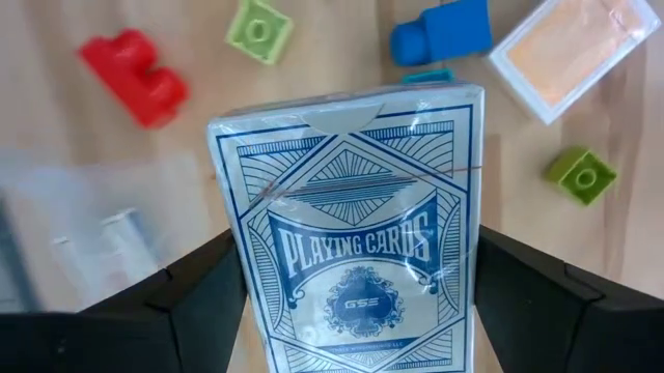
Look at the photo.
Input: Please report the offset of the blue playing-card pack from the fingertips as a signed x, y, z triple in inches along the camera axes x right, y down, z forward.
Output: (-0.2, -0.9, -1.1)
